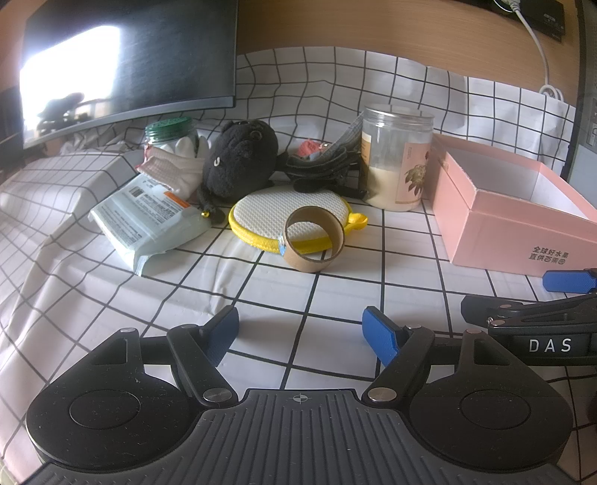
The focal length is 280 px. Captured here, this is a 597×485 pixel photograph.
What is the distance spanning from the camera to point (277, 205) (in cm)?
24.6

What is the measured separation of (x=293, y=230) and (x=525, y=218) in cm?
18.4

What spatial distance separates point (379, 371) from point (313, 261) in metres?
0.082

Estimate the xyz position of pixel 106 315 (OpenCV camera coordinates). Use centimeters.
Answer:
(-13.5, 4.8, 15.8)

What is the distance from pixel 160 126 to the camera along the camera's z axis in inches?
11.45

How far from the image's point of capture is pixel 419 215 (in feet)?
0.877

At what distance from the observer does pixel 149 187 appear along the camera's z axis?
0.258m

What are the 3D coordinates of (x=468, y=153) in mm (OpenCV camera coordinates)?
(224, -125, 307)

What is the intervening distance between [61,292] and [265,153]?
0.224m

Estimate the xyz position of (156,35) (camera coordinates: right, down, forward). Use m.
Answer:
(-0.214, -0.317, 0.287)

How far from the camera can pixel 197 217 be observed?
234mm

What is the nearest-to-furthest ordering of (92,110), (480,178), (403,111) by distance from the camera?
(403,111)
(480,178)
(92,110)

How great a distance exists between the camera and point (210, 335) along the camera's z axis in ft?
0.335

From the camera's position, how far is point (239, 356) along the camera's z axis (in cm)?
14.2

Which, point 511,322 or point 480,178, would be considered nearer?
point 511,322

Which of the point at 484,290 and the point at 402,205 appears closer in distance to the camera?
the point at 484,290

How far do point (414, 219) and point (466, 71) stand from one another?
304mm

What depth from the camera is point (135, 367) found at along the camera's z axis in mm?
64

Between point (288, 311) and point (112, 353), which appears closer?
point (112, 353)

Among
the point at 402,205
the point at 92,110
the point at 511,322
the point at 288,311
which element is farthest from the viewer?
the point at 92,110

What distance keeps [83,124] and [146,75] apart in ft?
0.687

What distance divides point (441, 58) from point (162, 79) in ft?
1.415

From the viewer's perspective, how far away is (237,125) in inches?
9.46
